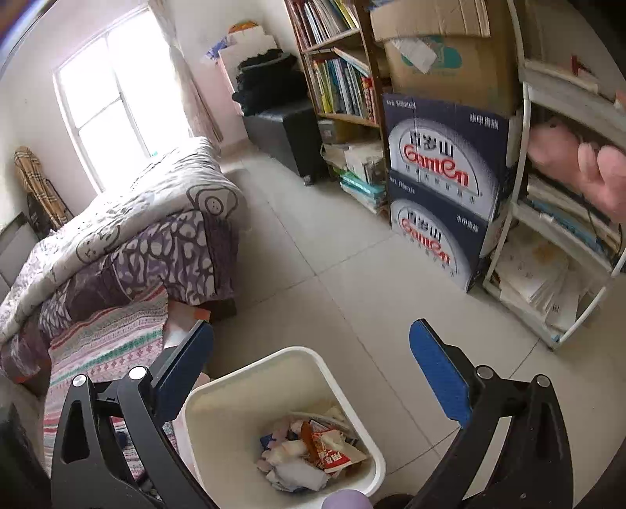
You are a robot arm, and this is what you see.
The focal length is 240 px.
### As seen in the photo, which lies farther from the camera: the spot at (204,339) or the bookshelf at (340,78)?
The bookshelf at (340,78)

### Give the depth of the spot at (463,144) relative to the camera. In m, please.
0.387 metres

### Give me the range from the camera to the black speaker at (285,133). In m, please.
1.002 metres

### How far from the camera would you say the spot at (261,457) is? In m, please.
0.343 metres

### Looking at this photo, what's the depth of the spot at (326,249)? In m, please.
0.841 metres

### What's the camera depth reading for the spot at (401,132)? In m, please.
0.550 metres

